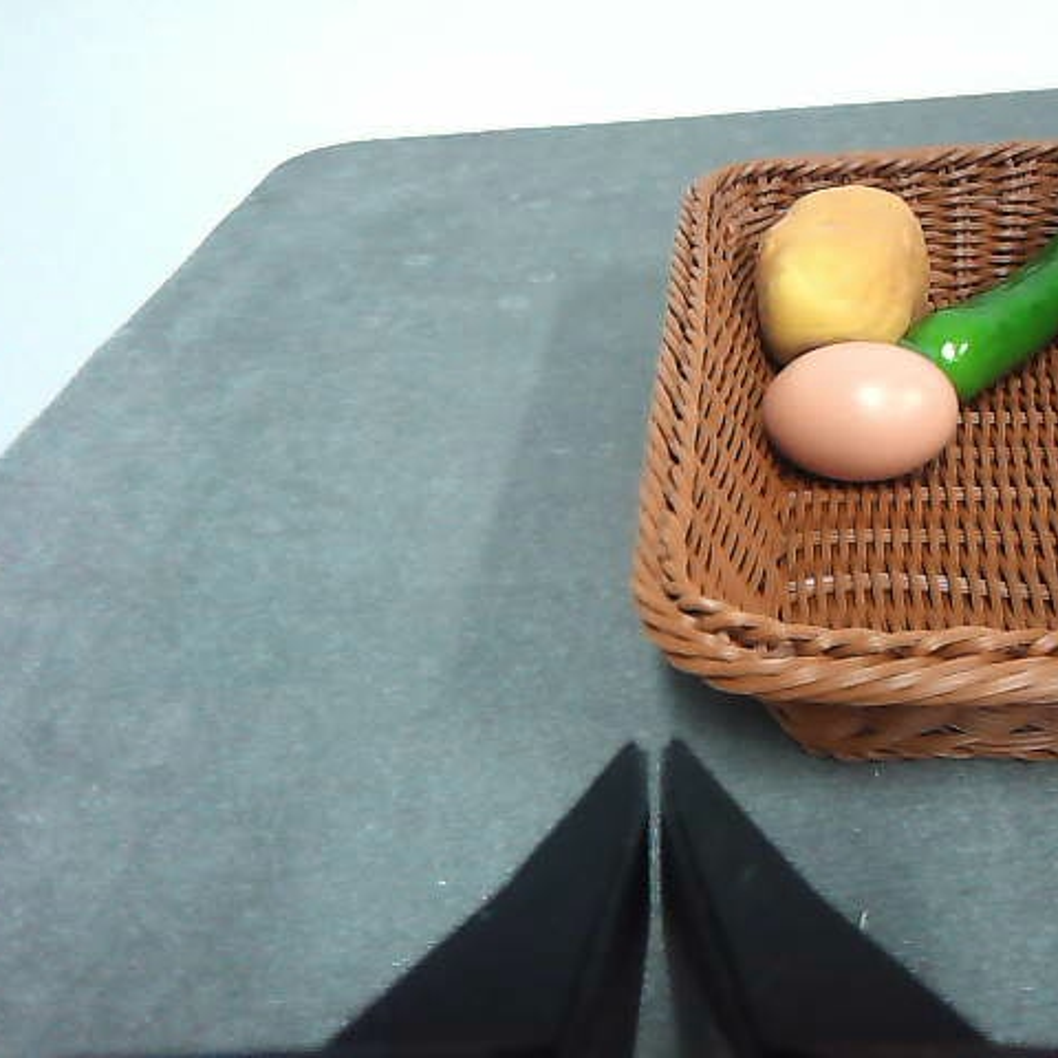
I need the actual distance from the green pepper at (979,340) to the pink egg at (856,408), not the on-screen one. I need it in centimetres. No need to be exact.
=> 7
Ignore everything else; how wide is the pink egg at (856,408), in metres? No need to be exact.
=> 0.06
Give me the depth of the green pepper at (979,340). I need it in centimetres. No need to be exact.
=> 34
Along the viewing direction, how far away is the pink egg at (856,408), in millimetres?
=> 299
